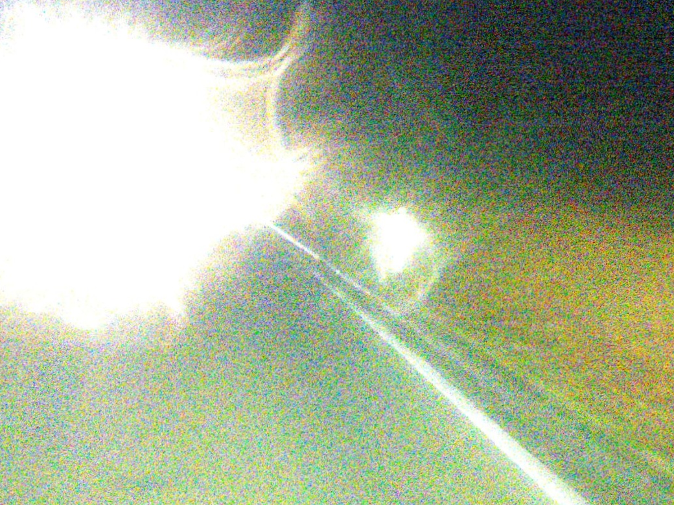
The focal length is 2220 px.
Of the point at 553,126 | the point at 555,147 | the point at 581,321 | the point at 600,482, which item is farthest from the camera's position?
the point at 553,126

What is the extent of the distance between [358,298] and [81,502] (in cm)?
1722

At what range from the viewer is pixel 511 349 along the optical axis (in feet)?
58.5

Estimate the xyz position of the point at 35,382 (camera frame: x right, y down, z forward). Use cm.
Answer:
(-214, 92, 1574)

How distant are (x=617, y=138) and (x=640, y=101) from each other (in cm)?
133

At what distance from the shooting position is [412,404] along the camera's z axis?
14.6m

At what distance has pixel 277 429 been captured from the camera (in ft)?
42.9

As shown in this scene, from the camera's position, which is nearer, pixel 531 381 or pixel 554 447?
pixel 554 447

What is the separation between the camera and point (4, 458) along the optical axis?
38.5 feet

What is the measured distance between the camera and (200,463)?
11.6 metres

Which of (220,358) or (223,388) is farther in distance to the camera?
(220,358)

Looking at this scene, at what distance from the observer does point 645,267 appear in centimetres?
2046

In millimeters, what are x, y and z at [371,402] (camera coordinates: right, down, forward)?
(220, 978, 14612)

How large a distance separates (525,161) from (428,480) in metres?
29.2

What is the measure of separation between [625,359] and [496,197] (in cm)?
1993

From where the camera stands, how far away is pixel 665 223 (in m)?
22.7

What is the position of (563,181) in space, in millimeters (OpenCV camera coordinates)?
(3231, -1006, 31840)

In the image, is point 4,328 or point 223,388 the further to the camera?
point 4,328

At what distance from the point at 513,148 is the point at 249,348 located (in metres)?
25.2

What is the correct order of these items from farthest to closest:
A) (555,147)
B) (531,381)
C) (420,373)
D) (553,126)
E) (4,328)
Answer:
(553,126)
(555,147)
(4,328)
(420,373)
(531,381)

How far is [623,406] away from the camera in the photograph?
1356 cm

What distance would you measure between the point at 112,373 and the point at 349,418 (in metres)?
3.36

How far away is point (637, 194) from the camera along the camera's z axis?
25489 millimetres
